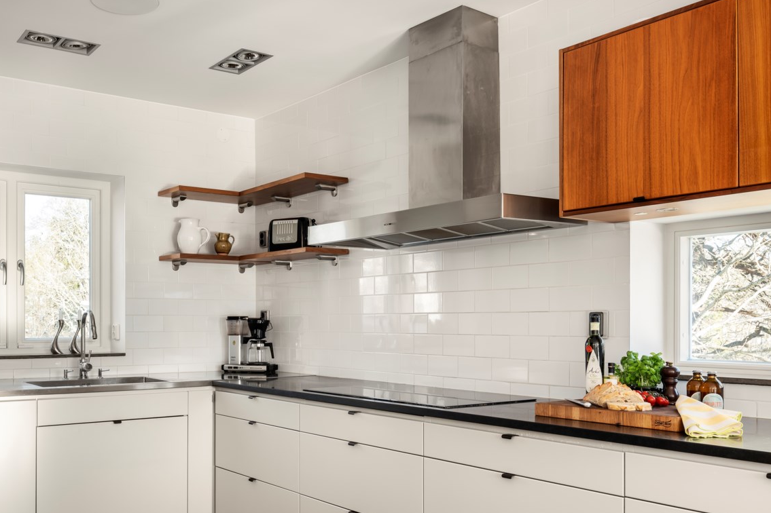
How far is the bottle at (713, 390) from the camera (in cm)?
234.1
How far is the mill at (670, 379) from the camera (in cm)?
240.4
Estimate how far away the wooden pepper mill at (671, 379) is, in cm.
240.4
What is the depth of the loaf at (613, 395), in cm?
243.6
